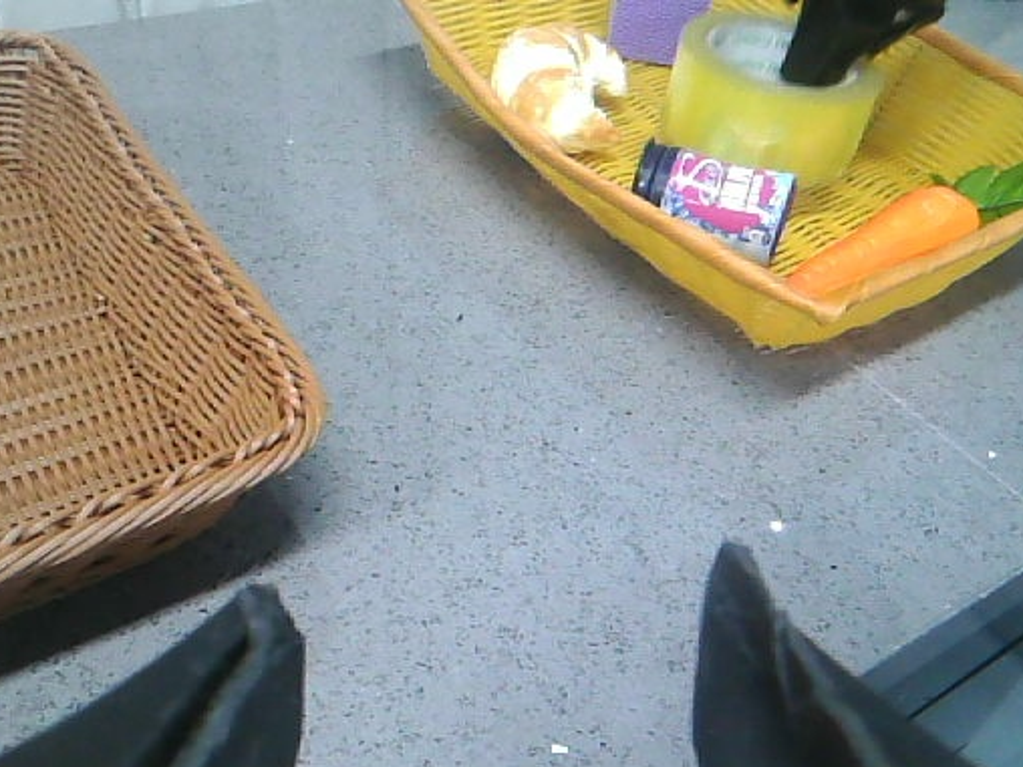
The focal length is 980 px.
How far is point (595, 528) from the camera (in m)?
0.394
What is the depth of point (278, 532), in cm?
37.7
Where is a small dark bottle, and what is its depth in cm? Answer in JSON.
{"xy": [711, 192], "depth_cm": 49.2}
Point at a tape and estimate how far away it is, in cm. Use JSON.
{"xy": [762, 111], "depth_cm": 50.5}
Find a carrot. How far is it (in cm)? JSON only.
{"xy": [893, 240], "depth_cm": 49.1}
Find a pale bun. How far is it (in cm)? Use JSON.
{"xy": [560, 83], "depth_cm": 55.6}
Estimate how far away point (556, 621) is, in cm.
36.0
